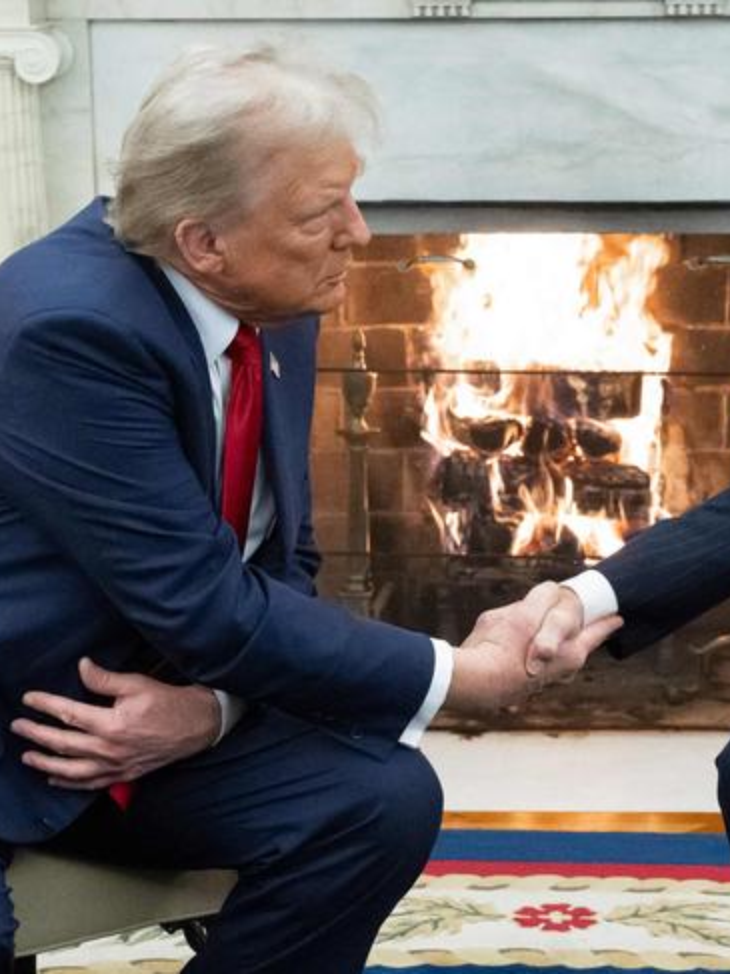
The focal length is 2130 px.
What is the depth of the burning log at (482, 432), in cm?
421.1
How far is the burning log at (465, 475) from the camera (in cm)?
424.6
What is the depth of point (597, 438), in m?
4.21
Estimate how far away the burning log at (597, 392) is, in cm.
417.6
